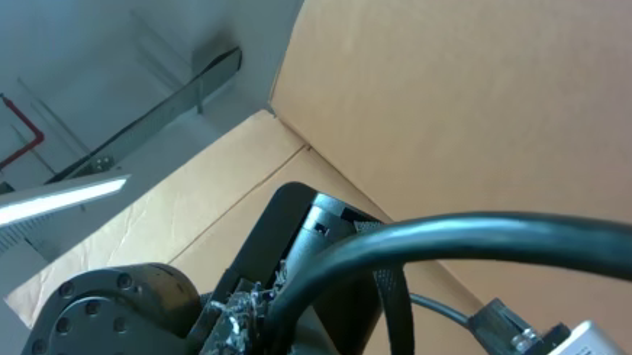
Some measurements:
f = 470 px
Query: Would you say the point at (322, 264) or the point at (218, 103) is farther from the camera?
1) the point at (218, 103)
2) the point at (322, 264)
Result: 1
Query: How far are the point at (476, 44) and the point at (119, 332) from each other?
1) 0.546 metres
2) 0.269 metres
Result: 1
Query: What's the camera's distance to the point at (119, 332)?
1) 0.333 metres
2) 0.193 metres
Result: 2
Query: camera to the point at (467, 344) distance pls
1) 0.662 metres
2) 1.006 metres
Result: 2
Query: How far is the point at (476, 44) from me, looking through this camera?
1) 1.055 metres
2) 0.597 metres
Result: 2
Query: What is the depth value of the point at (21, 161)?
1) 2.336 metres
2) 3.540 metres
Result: 2
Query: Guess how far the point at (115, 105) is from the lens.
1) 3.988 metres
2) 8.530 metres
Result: 1
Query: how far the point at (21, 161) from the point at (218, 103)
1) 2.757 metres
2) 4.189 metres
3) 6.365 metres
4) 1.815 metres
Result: 4
